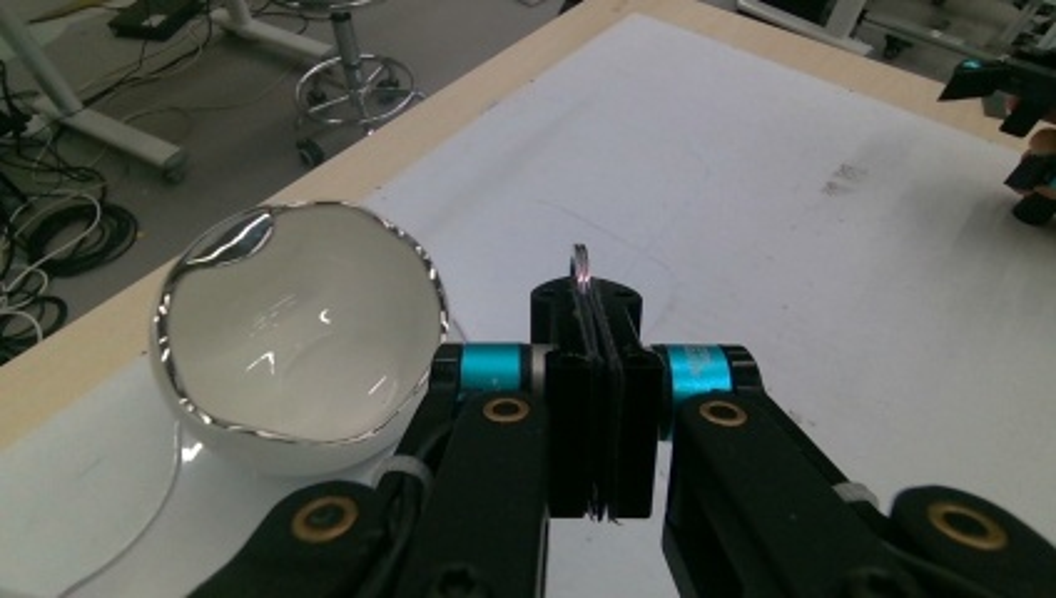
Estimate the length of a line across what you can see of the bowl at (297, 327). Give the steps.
Physical span ≈ 13.0 cm
Edge pixels: (246, 463), (344, 204)
Apparent span = √((344 - 246)² + (463 - 204)²) = 277 px
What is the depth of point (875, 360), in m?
0.35
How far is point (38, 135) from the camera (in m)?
1.48
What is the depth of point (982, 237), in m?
0.42
